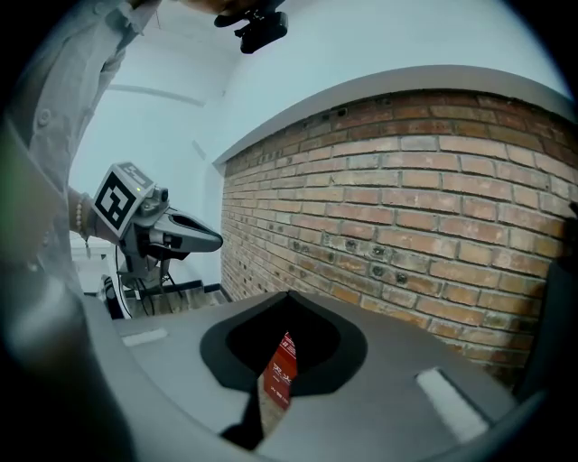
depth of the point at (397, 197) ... 13.3 inches.
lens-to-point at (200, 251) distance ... 7.3 inches.
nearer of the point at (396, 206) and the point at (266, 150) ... The point at (396, 206).
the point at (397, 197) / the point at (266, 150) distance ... 29.7 inches.
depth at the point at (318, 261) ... 21.3 inches.
